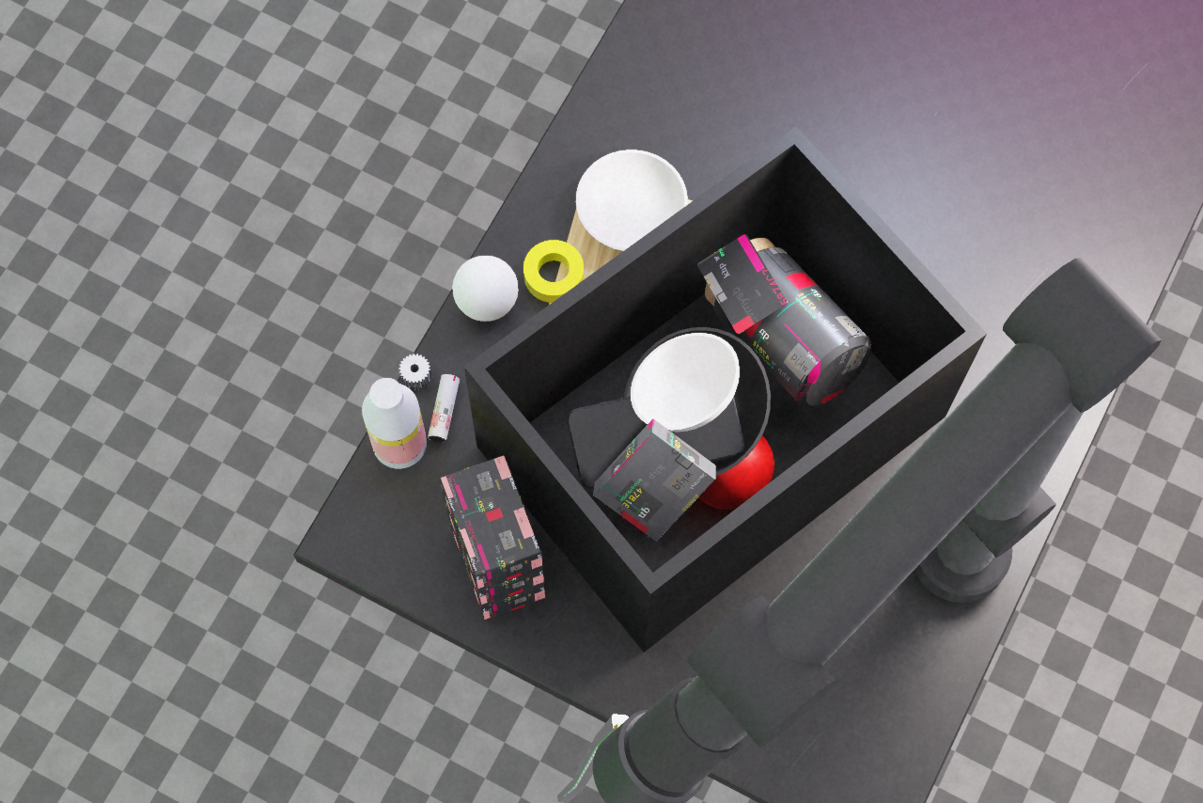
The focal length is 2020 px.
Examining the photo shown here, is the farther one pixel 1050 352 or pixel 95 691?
pixel 95 691

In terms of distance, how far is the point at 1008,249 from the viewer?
6.704ft

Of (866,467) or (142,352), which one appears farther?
(142,352)

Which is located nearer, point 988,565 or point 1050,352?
point 1050,352

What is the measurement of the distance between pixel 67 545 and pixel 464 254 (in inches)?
27.72

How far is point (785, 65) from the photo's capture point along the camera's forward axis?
2.11 metres

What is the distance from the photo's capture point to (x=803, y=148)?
183.5cm

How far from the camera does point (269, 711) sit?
2739 mm

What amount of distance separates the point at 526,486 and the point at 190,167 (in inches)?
52.71

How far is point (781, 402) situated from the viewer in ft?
6.50

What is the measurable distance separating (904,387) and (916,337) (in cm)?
13.4

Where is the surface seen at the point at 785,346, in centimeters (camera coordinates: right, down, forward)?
(16.6, -5.0, 182.7)

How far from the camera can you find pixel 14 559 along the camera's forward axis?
2809 mm

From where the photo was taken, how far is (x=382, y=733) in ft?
8.96

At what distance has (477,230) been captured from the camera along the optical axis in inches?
117.49

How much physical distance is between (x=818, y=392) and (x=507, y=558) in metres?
0.33

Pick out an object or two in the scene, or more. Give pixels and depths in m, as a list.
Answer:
- ball [485,288]: 1.958 m

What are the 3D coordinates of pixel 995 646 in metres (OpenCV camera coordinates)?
(0.372, 0.231, 1.904)
